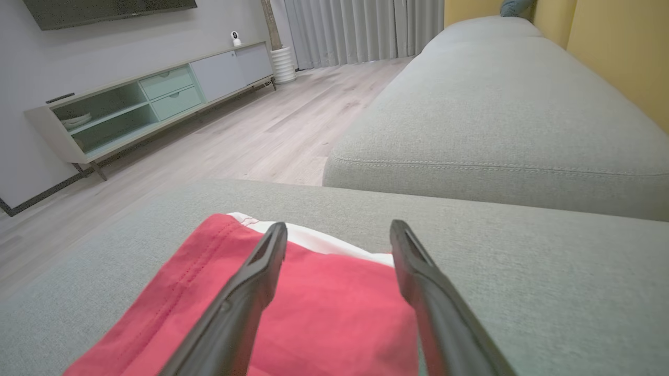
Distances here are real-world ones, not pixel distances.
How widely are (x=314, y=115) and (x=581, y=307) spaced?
1.886 m

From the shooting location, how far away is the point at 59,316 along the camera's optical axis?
23.4cm

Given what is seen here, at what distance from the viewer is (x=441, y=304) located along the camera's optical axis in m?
0.069

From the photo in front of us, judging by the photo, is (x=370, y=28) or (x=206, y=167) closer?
(x=206, y=167)

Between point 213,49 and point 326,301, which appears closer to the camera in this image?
point 326,301

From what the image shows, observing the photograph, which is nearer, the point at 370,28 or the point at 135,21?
the point at 135,21

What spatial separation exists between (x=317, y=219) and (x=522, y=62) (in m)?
0.737

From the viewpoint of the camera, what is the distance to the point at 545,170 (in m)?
0.345

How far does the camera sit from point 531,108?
0.423 metres

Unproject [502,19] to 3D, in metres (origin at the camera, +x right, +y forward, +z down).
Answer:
(1.030, 1.526, -1.172)

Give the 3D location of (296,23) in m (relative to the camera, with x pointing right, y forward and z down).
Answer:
(-0.517, 3.375, -2.478)

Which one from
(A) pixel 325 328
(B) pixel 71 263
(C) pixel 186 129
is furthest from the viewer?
(C) pixel 186 129

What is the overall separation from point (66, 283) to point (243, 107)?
256.9cm

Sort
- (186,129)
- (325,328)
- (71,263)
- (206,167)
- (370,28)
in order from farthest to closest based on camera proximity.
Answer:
(370,28)
(186,129)
(206,167)
(71,263)
(325,328)

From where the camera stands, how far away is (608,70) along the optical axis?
61.1cm

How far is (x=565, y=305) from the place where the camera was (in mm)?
151

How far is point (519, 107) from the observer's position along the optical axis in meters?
0.433

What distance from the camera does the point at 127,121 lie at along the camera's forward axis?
1.766 m

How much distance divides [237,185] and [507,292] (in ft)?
1.223

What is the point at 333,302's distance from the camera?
5.27 inches

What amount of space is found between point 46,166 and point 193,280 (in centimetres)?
234.5

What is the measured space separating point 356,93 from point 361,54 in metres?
1.558

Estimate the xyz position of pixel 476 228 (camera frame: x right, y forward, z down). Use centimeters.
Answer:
(12.5, 22.7, 1.7)
